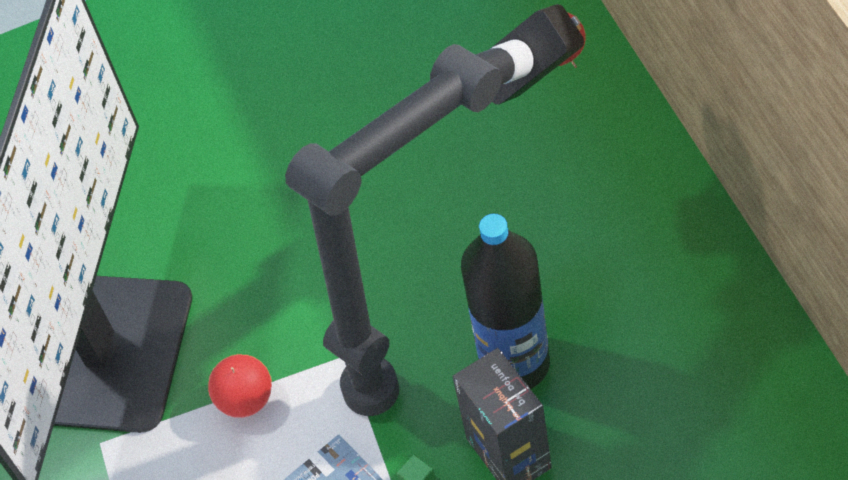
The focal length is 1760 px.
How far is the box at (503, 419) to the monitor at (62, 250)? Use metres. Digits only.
0.55

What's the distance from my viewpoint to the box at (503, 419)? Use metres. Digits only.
1.97

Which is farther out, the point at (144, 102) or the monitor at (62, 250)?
point at (144, 102)

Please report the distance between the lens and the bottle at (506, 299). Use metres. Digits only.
1.98

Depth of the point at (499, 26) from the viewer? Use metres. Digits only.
2.49

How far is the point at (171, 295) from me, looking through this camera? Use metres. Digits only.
2.30

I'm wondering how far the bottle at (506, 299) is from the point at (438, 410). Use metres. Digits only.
0.25

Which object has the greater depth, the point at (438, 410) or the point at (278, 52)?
point at (278, 52)

